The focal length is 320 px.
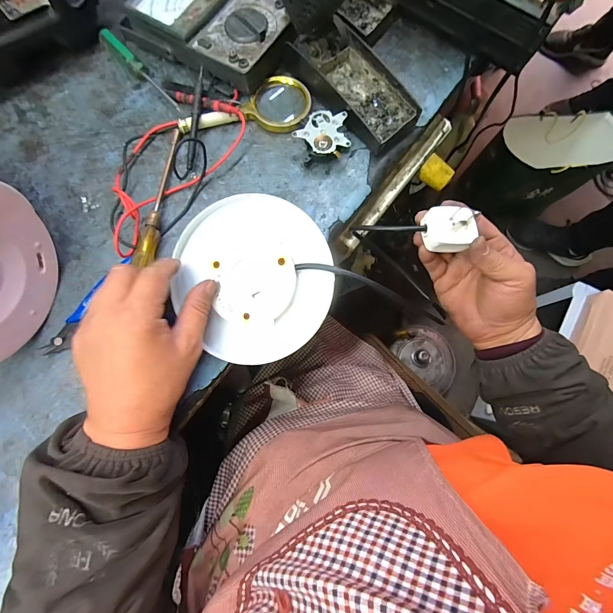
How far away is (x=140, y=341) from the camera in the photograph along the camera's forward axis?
0.774 feet

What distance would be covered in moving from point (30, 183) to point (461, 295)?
50.0 centimetres

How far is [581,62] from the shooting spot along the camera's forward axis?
138.8 centimetres

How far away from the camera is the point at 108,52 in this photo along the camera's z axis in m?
0.389

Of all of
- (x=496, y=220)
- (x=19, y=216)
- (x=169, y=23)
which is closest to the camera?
(x=19, y=216)

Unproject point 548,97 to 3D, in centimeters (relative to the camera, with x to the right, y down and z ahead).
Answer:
(101.8, -87.6, 133.8)

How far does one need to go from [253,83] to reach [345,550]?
1.429 feet

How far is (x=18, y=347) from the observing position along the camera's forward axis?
0.306m

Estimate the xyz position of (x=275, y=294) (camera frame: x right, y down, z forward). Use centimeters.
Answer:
(-2.9, -1.1, 30.3)

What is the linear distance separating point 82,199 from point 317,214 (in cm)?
26.2

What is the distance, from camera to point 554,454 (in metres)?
0.323

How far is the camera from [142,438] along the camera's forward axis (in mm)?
242

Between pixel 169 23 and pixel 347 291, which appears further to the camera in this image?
pixel 347 291

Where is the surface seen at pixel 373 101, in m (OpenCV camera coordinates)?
(0.078, -0.240, 0.373)

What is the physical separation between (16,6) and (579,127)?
136.6cm

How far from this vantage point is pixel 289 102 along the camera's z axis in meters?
0.375

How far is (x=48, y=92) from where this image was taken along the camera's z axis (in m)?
0.383

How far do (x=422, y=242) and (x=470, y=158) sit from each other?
1018 millimetres

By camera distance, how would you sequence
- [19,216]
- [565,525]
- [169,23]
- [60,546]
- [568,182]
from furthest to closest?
[568,182] > [169,23] > [19,216] > [60,546] > [565,525]

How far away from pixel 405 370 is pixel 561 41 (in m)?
1.681

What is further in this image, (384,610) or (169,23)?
(169,23)

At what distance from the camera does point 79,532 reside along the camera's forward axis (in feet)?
0.701

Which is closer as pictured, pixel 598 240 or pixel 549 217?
pixel 598 240
